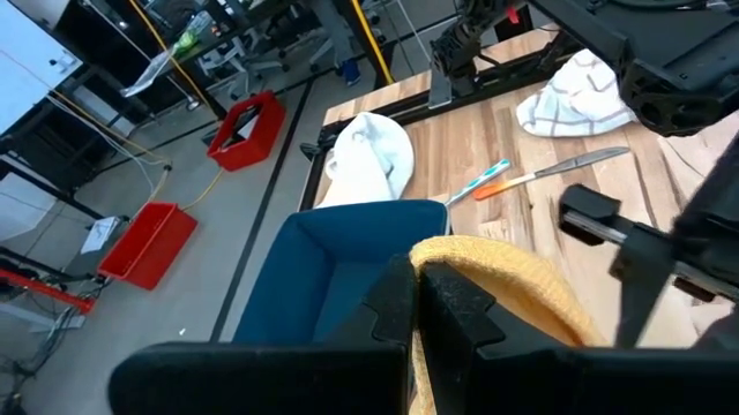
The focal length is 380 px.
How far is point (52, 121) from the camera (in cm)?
360.6
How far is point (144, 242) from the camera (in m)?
2.542
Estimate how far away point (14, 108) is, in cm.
314.0
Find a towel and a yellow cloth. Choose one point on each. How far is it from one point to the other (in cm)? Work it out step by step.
Towel: pixel (371, 163), depth ≈ 69.8 cm
Yellow cloth: pixel (514, 274), depth ≈ 10.6 cm
Offset in the image plane ≈ 11.6 cm
Depth offset = 69.8 - 10.6 = 59.2 cm
Total distance = sqrt(offset in the image plane^2 + depth offset^2) = sqrt(11.6^2 + 59.2^2) = 60.3 cm
